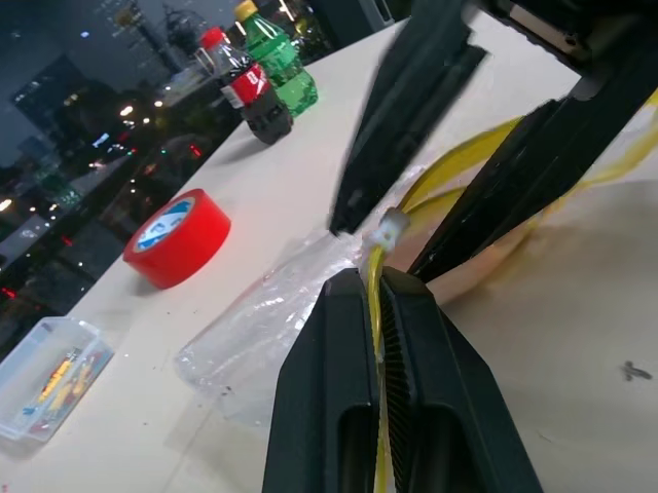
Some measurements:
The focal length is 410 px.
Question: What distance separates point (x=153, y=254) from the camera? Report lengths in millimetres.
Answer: Roughly 388 millimetres from the viewpoint.

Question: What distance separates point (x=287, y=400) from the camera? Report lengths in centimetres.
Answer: 6.2 centimetres or so.

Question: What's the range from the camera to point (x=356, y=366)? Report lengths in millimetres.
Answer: It's about 63 millimetres away.

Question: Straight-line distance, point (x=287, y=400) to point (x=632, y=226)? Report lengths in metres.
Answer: approx 0.176 metres

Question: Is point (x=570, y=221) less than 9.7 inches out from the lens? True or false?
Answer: true

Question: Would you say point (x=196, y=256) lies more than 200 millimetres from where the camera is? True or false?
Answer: true

